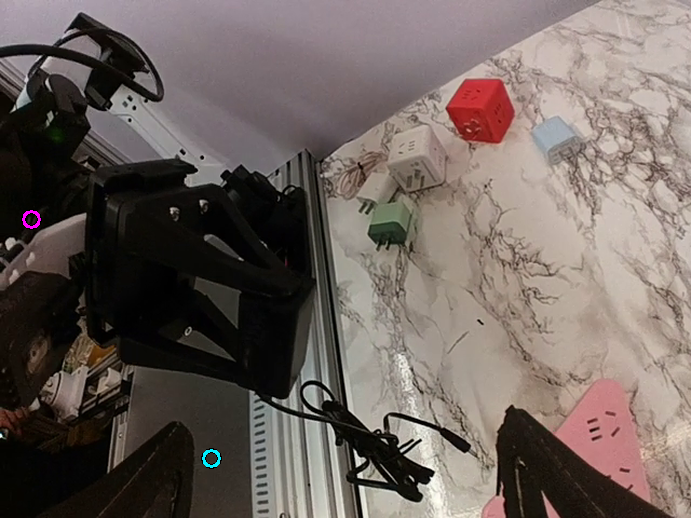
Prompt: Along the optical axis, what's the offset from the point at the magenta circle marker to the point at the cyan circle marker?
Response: around 268 mm

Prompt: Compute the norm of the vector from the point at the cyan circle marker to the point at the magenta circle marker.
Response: around 396 mm

